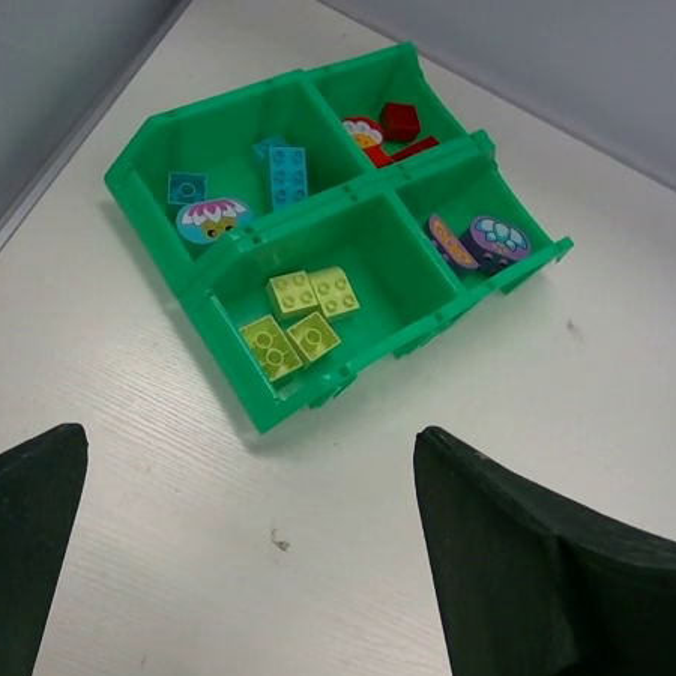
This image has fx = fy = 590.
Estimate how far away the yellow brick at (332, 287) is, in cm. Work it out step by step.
True span ~ 4.2 cm
Endpoints: (326, 269), (343, 316)
Apparent span = sqrt((343 - 326)**2 + (316 - 269)**2) = 50 px
Distance = focal length * true span / apparent span = 590 * 4.2 / 50 = 49.6 cm
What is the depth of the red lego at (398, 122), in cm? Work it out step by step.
True span ~ 3.8 cm
Endpoints: (382, 122), (419, 122)
Apparent span = 419 - 382 = 37 px
Distance = focal length * true span / apparent span = 590 * 3.8 / 37 = 60.6 cm
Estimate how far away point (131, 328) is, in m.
0.450
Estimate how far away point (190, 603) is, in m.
0.387
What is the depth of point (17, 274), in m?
0.444
